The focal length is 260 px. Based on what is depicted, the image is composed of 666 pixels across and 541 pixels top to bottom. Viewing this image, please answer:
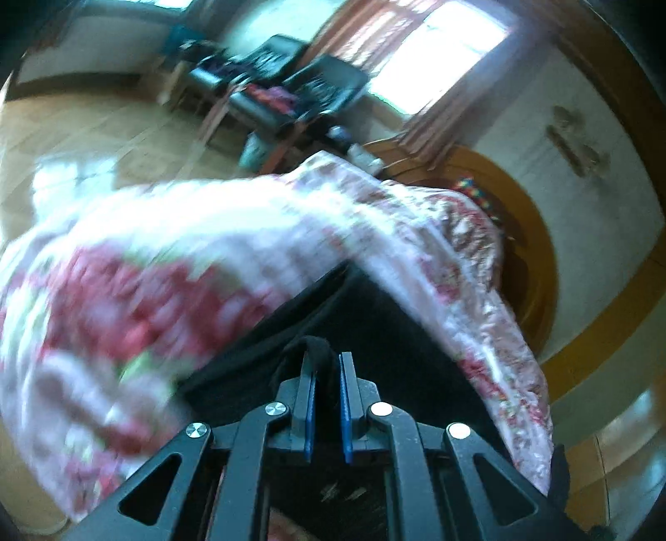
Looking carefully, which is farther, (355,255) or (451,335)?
(451,335)

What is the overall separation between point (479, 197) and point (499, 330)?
1.157 metres

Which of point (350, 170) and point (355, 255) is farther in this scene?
point (350, 170)

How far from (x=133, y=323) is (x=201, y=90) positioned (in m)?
2.071

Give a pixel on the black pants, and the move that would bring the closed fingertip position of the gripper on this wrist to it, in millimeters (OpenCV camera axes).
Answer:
(374, 316), offset (37, -15, 69)

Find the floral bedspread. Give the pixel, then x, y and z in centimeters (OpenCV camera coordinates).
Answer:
(145, 258), at (-11.4, -2.1, 13.1)

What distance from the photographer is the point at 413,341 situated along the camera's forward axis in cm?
21.0

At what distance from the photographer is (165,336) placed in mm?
124

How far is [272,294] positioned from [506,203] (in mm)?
1960

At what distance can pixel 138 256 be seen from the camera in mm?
128

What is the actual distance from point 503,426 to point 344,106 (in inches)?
79.89

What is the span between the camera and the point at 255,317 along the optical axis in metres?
0.170

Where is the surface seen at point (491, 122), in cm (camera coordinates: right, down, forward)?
(121.4, -125.3, 129.6)

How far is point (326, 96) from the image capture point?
1.536m

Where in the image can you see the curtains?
(374,37)

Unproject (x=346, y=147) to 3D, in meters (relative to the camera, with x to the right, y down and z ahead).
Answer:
(0.137, -1.023, 1.624)

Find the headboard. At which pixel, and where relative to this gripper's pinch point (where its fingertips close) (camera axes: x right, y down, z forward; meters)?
(537,232), offset (1.586, -0.479, 1.296)

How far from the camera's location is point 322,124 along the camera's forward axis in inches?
59.24

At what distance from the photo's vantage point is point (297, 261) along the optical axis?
21.5cm

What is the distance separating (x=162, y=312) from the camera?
0.127 m

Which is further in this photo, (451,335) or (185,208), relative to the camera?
(451,335)
